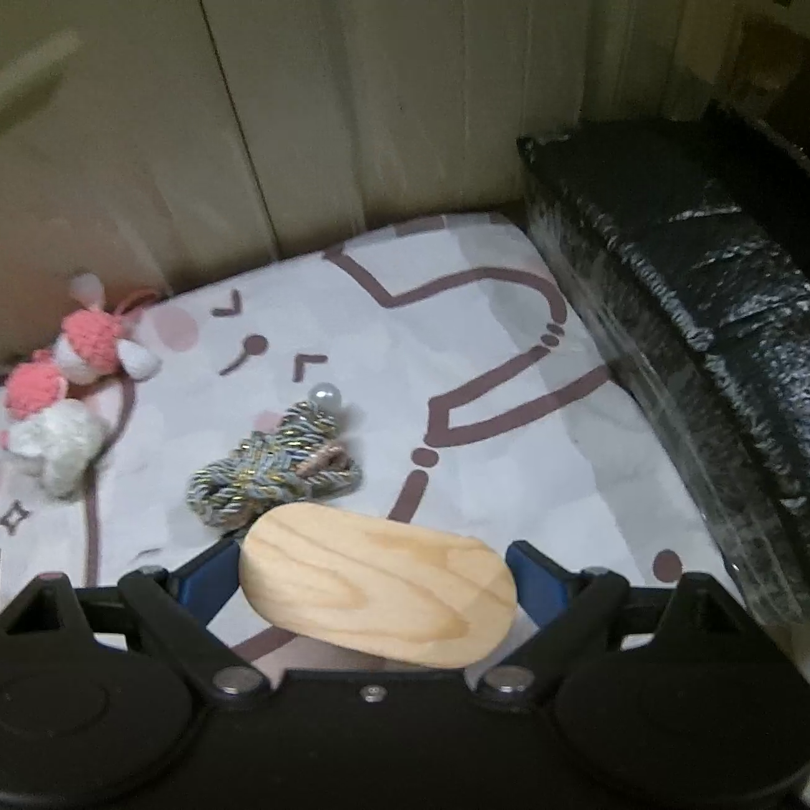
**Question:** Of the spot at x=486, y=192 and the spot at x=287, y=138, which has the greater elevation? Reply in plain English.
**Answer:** It's the spot at x=287, y=138.

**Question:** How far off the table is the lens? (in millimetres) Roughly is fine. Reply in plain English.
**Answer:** It's 230 mm up.

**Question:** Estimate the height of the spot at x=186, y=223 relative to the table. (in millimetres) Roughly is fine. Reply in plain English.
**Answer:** It's 57 mm up.

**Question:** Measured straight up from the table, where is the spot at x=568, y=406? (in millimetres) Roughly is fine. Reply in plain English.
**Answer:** Its height is 0 mm.

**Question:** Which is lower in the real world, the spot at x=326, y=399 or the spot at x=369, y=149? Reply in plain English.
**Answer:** The spot at x=326, y=399 is lower.

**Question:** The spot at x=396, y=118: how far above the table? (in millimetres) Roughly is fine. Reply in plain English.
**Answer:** Its height is 95 mm.

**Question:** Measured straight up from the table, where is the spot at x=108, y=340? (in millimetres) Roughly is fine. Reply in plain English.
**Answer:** It's 27 mm up.

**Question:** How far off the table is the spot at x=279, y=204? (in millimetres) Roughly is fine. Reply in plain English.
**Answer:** Its height is 47 mm.

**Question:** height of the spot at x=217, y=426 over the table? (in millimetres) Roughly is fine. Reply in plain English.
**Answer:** It's 0 mm up.

